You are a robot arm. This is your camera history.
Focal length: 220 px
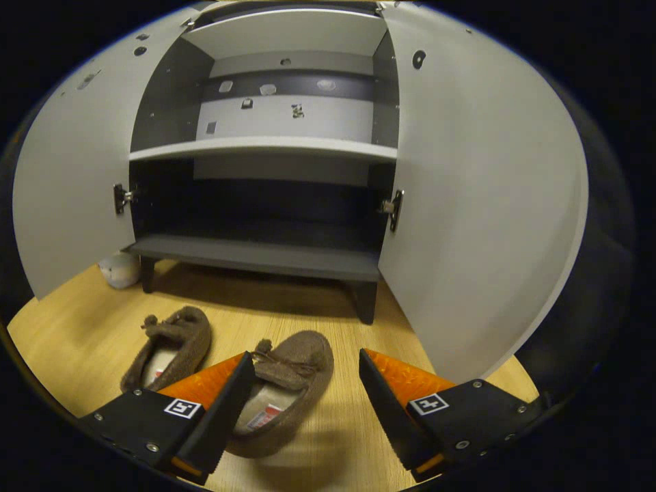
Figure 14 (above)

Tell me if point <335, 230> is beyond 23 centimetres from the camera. yes
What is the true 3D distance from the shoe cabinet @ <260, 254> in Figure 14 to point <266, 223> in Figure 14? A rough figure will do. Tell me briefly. Just about 17 centimetres.
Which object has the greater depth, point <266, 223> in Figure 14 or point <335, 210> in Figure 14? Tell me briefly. My answer is point <335, 210> in Figure 14.
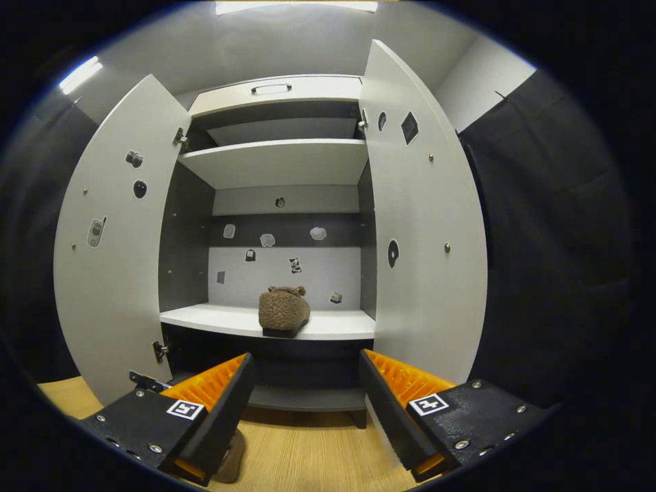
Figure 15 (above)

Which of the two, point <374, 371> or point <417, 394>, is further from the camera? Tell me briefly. Point <374, 371> lies farther out.
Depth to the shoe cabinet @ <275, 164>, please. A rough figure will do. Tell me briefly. 55 centimetres, roughly.
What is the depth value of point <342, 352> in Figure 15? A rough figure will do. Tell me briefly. It's about 59 centimetres away.
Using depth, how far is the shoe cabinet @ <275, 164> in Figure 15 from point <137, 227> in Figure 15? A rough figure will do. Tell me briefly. Just about 40 centimetres.
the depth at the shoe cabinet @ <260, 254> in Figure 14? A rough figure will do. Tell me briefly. About 32 centimetres.
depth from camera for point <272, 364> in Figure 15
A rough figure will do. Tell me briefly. I'd say 52 centimetres.
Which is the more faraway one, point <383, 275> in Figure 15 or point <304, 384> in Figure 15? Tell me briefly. Point <304, 384> in Figure 15 is farther.
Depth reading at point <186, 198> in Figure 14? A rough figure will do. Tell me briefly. 47 centimetres or so.
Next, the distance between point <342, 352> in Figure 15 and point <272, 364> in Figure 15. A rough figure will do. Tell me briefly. Around 21 centimetres, point to point.
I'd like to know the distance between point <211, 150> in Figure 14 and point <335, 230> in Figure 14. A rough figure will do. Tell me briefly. Looks like 31 centimetres.
